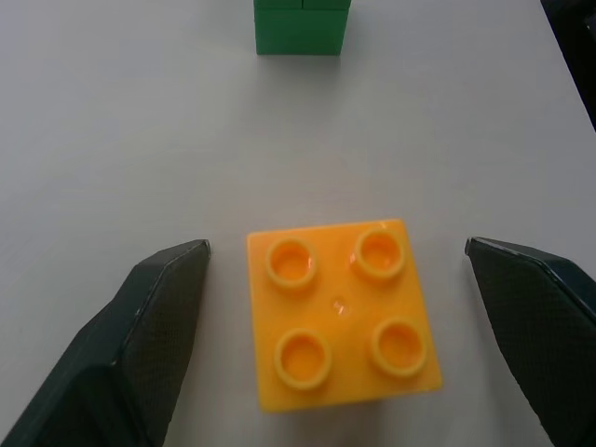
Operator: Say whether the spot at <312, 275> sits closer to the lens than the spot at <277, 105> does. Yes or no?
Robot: Yes
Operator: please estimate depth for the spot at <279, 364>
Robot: 66mm
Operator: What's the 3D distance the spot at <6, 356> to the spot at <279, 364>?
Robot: 75mm
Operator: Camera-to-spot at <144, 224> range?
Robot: 105mm
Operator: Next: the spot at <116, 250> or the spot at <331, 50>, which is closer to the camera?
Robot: The spot at <116, 250>
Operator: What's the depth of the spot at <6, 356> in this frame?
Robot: 91mm
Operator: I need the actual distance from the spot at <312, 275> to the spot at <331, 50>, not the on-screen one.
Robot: 93mm
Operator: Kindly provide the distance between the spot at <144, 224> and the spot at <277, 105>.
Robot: 58mm
